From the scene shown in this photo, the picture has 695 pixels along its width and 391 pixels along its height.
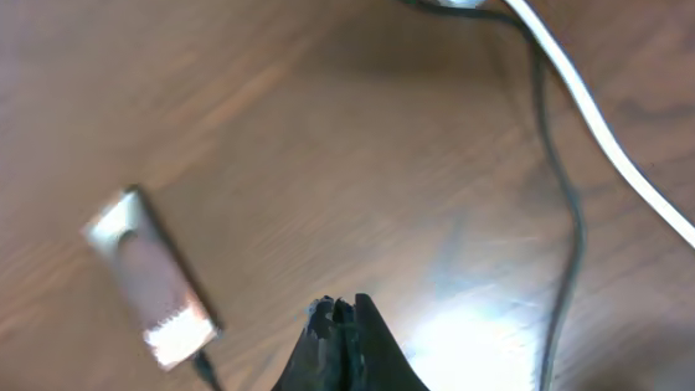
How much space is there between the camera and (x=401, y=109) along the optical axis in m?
0.310

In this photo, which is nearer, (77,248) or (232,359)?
(232,359)

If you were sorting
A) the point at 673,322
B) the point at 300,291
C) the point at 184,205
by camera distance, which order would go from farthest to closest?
the point at 184,205 → the point at 300,291 → the point at 673,322

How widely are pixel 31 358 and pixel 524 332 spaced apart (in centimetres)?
49.2

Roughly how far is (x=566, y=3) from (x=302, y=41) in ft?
0.642

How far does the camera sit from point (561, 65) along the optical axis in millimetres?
275

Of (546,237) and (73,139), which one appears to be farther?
(73,139)

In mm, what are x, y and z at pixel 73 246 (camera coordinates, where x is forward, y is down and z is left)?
(404, 53, 283)

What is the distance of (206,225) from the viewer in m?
0.359

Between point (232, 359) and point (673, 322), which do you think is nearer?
point (673, 322)

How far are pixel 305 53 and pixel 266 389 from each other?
28.7 centimetres

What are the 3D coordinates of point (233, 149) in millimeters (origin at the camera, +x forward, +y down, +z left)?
(350, -40, 100)

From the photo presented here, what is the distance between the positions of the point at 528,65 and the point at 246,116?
0.737 ft

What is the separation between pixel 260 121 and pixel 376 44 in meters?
0.116

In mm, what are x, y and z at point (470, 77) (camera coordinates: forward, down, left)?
(295, -86, -90)

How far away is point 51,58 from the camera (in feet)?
1.338

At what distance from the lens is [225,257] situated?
35.5 centimetres

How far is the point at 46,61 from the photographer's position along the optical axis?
410mm

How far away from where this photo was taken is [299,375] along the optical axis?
0.208ft

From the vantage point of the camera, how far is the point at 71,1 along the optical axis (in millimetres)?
399

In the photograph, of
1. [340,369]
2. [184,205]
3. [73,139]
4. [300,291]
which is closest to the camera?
[340,369]

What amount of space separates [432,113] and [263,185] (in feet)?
0.494

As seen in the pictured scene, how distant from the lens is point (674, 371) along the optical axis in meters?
0.265
